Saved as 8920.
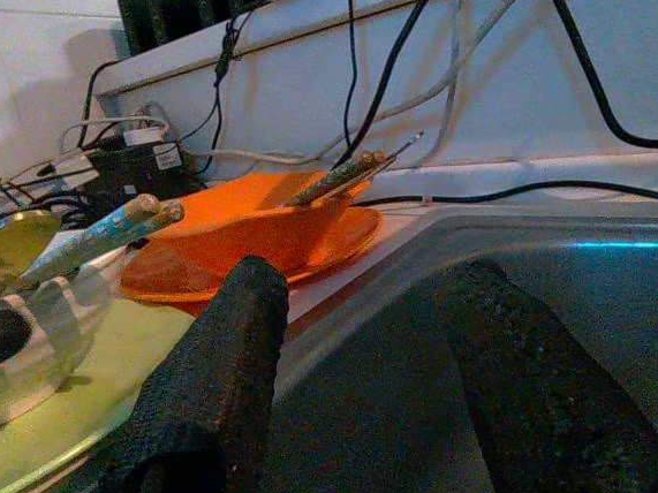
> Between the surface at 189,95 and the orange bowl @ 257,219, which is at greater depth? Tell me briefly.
The surface at 189,95 is deeper.
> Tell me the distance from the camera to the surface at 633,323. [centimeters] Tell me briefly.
Roughly 30.4 cm.
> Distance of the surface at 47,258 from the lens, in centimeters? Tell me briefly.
Somewhere near 15.1 cm.
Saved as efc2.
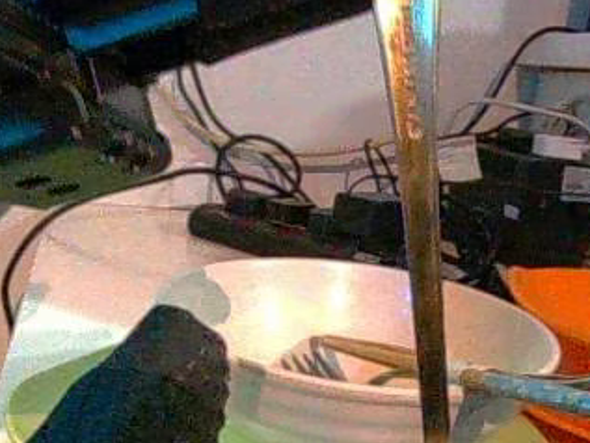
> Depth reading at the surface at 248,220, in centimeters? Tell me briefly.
That's 67.8 cm.
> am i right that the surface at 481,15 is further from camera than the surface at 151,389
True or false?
True.
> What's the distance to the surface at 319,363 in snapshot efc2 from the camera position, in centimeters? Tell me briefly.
Around 34.1 cm.
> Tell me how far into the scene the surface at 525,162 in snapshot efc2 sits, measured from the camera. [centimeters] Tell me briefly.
That's 68.3 cm.
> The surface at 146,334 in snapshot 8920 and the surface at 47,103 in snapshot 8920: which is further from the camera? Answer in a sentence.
The surface at 47,103 in snapshot 8920 is the more distant one.
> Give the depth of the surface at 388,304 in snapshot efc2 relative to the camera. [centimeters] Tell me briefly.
I'd estimate 34.9 cm.
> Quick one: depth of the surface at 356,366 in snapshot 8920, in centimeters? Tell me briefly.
25.7 cm, roughly.
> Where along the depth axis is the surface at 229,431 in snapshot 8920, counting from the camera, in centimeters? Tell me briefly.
I'd say 6.1 cm.
